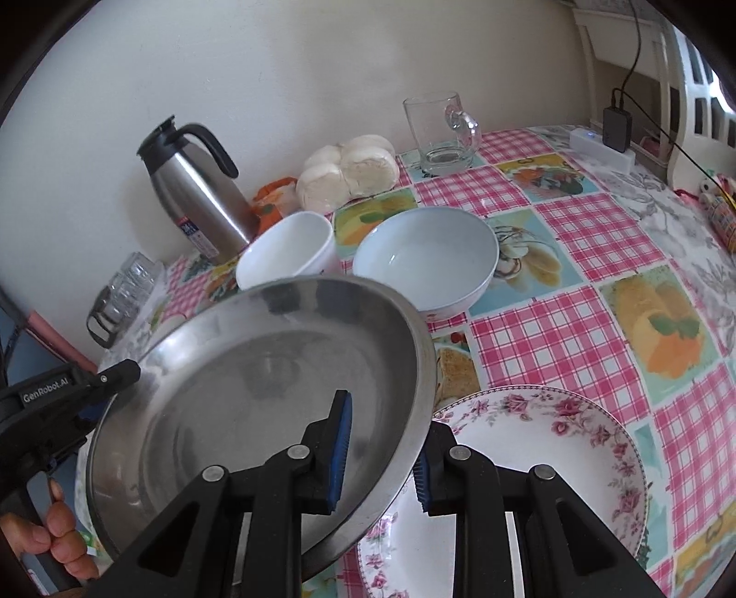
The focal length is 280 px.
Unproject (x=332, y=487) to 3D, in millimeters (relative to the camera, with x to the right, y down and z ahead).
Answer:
(-11, 45, 67)

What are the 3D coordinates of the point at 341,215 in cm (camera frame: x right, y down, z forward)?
(-4.5, -15.4, 37.7)

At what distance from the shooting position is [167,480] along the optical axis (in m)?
0.140

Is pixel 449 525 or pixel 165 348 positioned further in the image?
pixel 165 348

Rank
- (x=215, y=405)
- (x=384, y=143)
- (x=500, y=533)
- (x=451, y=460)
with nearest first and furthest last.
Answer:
1. (x=500, y=533)
2. (x=451, y=460)
3. (x=215, y=405)
4. (x=384, y=143)

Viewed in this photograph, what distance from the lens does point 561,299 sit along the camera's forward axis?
0.658ft

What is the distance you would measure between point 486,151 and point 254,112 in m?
0.419

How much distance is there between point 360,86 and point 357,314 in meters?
0.463

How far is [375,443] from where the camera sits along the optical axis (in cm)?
12.7

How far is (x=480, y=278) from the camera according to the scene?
195mm

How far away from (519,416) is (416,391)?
0.103 meters

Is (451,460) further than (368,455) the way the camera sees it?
No

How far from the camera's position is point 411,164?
0.412 metres

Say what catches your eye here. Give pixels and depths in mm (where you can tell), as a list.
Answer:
- white square-sided bowl [290, 252]: 324 mm
- steel thermos jug [197, 192]: 348 mm
- glass mug [440, 133]
- pale blue bowl [425, 257]: 239 mm
- charger [617, 123]
- large steel plate [256, 391]: 170 mm

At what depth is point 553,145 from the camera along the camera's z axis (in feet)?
1.062

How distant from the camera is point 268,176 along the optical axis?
496 mm

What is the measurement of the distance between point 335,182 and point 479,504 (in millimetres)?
388

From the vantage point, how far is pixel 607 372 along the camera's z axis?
0.154 m
